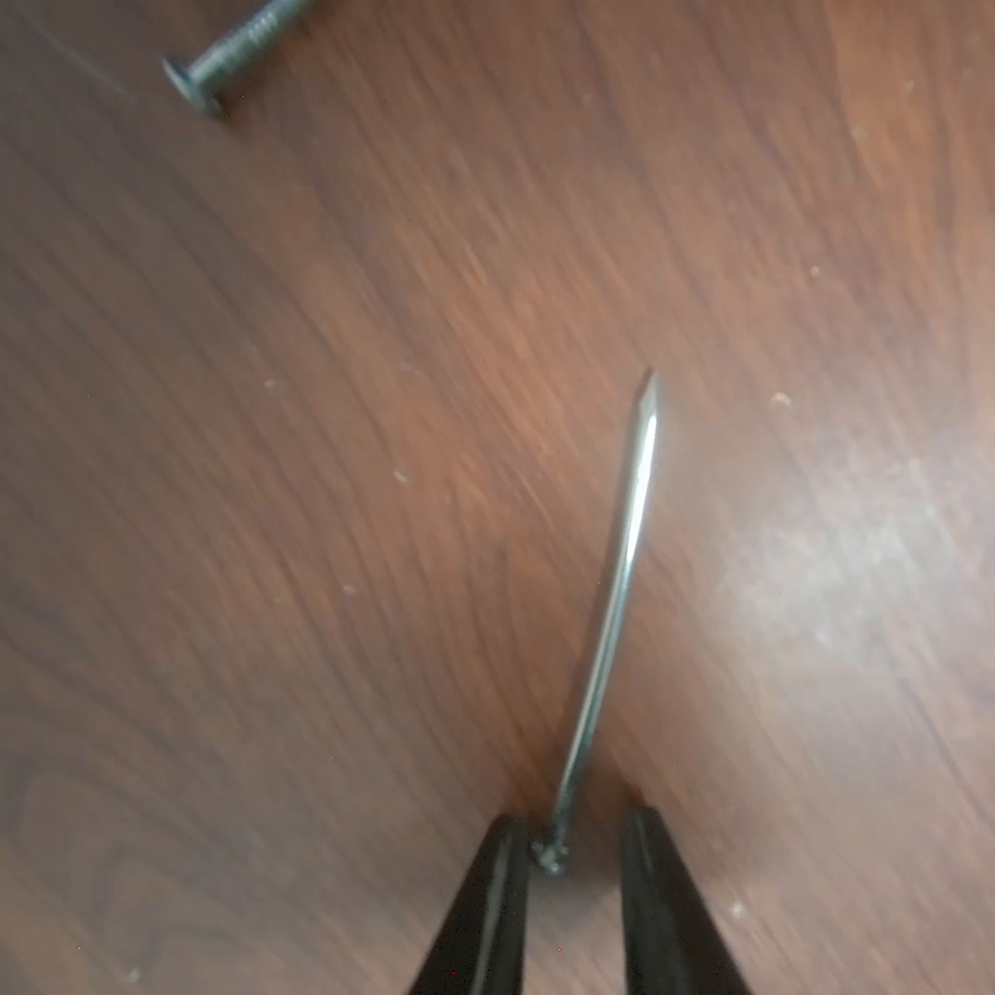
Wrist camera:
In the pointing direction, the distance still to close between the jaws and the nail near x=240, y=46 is 2.6 cm.
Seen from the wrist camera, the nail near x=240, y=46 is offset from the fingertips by 4.4 cm left.
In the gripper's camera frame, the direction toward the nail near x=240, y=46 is up.
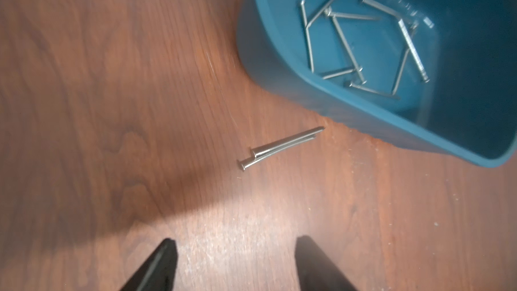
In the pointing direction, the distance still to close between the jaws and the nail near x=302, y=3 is 13.1 cm.
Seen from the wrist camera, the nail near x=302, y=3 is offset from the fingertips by 5.5 cm right.
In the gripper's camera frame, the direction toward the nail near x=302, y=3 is up.
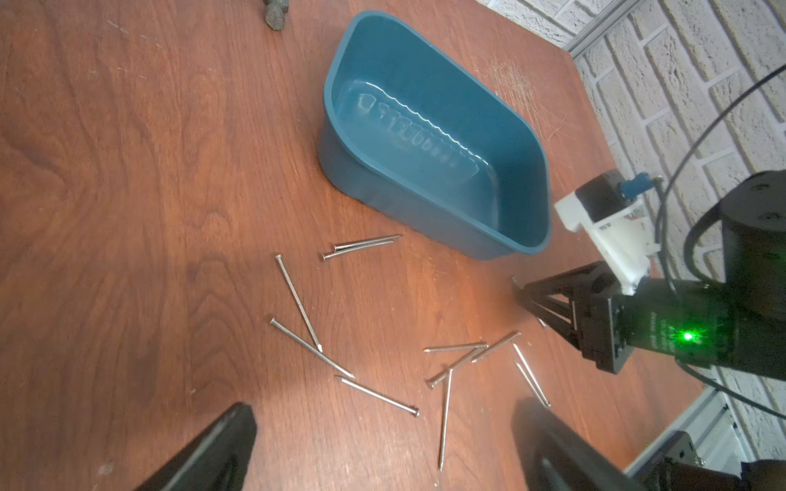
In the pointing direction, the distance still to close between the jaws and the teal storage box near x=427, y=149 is 27.2 cm.
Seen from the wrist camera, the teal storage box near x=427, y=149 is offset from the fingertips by 4.6 cm right.
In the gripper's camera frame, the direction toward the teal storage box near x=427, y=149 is up.
